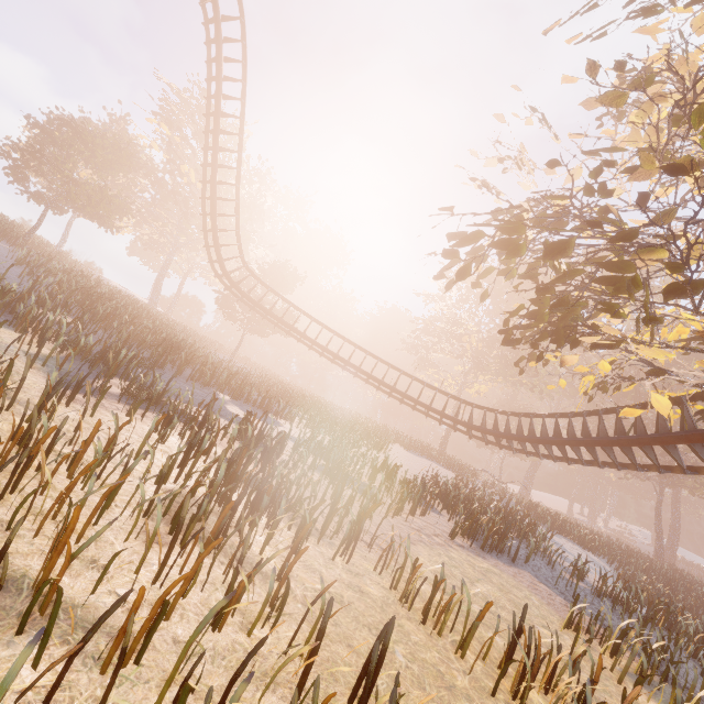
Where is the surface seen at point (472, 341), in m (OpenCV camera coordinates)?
(12.90, -1.12, 37.69)

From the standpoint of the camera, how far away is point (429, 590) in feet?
25.5

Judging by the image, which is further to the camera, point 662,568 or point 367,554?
point 662,568

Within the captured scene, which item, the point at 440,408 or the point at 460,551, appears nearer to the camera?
the point at 460,551

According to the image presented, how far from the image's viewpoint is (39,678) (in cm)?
218

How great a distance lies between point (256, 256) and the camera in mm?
49375

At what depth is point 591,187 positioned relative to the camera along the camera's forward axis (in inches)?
292

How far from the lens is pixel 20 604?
3.43m

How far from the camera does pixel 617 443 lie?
12.3 metres

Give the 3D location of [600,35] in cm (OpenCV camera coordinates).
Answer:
(612, -780, 868)

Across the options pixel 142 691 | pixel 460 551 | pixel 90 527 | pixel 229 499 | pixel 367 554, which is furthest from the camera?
pixel 460 551

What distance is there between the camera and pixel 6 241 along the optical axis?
26672mm

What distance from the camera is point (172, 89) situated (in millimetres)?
40719

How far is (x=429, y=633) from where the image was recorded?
20.4 ft

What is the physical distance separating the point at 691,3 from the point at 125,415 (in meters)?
16.2

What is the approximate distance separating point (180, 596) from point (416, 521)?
929cm

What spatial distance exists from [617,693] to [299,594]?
730cm

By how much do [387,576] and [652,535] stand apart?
86.8 metres

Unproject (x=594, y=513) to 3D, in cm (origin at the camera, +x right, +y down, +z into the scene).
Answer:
(4772, 3170, 6925)

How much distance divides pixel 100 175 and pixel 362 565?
1360 inches

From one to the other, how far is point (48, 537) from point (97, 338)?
41.3 feet

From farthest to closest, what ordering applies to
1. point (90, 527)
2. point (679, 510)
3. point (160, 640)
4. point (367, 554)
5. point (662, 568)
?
point (679, 510), point (662, 568), point (367, 554), point (90, 527), point (160, 640)

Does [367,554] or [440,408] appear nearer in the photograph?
[367,554]
